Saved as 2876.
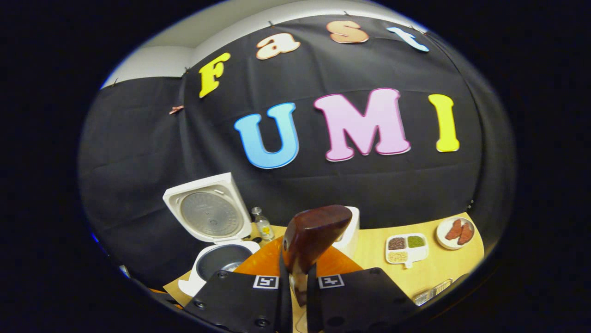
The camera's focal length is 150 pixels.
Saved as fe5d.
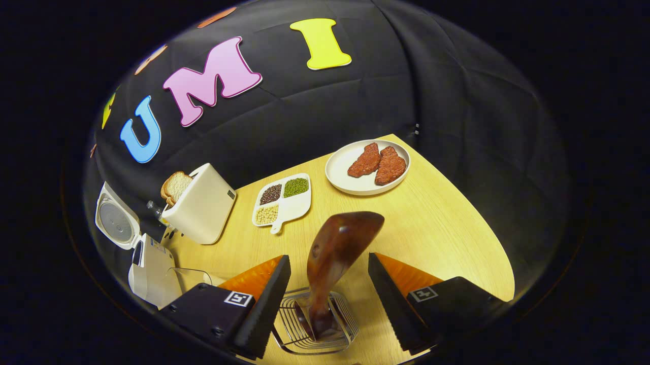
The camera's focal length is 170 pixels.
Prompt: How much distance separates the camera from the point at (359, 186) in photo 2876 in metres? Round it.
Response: 0.57

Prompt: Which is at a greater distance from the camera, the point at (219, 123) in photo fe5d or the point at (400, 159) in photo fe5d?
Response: point at (219, 123) in photo fe5d

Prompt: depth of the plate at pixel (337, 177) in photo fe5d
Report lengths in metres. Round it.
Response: 0.36

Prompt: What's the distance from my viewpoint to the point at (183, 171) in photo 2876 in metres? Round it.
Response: 0.76

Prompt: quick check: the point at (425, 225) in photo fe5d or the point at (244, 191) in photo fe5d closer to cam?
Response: point at (425, 225) in photo fe5d

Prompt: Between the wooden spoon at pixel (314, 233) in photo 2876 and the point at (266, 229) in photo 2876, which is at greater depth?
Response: point at (266, 229) in photo 2876

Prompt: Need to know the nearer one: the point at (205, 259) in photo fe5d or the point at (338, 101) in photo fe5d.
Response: point at (205, 259) in photo fe5d

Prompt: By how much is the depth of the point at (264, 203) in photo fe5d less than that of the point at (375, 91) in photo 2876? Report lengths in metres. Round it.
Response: 0.07

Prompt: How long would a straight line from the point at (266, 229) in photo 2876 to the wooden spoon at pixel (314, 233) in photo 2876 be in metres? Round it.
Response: 0.58

